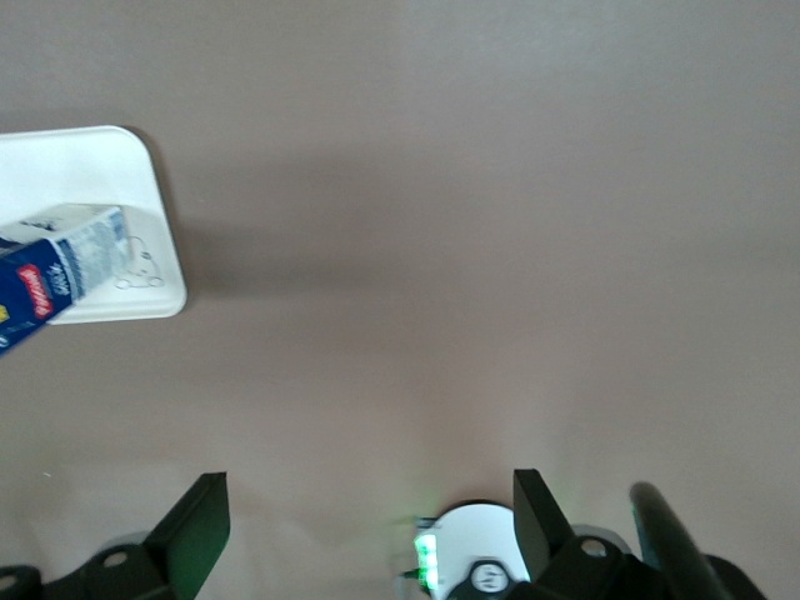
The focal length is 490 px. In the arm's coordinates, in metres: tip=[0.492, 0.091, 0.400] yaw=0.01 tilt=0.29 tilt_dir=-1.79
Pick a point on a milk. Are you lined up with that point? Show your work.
Milk: pixel (56, 276)
Going straight down, the gripper lands at: (413, 213)
Gap right in the picture ≈ -0.319 m
Gap up in the picture ≈ -0.027 m
Picture right, in the arm's axes = (cos(yaw), sin(yaw)) = (cos(0.01), sin(0.01)) = (1.000, 0.010)
Picture up, in the arm's axes = (-sin(yaw), cos(yaw)) = (-0.010, 1.000)
Move = gap right × picture right + gap up × picture up = -0.319 × (1.000, 0.010) + (-0.027) × (-0.010, 1.000) = (-0.319, -0.030) m
New position = tip + move = (0.492, 0.091) + (-0.319, -0.030) = (0.173, 0.061) m
Length of the move = √((-0.319)² + (-0.030)²) = 0.320 m
Lined up (within 0.02 m)? 0.320 ≥ 0.02, so no
